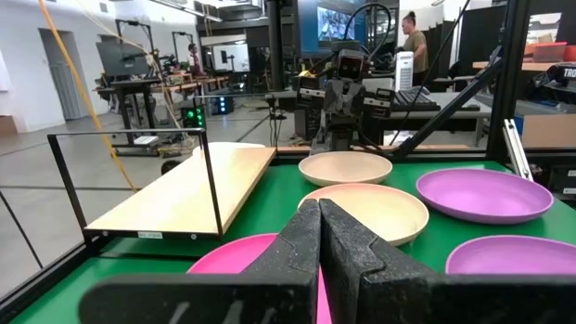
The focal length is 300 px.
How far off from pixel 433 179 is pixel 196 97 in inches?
161.20

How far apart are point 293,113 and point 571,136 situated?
1.670 meters

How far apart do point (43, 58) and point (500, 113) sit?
21.392ft

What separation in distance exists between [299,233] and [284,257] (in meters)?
0.014

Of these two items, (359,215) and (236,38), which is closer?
(359,215)

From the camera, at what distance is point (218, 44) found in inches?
171.42

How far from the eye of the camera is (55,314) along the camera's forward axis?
32.6 centimetres

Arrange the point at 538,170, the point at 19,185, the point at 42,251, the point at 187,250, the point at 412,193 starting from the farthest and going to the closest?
the point at 19,185, the point at 42,251, the point at 538,170, the point at 412,193, the point at 187,250

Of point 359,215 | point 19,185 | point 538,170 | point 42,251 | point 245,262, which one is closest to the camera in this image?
point 245,262

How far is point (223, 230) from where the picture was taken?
39.4 cm

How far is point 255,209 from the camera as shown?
53.8 centimetres

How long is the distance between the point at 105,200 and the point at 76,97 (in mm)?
3737

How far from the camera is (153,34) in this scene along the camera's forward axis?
4.572 m

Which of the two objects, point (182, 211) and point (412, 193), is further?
point (412, 193)

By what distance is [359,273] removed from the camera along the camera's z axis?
0.061 metres

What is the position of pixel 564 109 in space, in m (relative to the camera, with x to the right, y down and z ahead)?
(1.701, -0.326, 1.814)

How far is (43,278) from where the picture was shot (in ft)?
1.174

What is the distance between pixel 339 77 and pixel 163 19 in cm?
508.6

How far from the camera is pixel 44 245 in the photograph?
2.070 meters

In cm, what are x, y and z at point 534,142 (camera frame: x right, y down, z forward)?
(147.4, -11.7, 175.9)

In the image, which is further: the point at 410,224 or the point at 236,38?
the point at 236,38

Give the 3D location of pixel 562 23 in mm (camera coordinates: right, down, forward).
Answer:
(1888, -951, 2039)

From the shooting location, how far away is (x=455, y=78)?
3161 millimetres
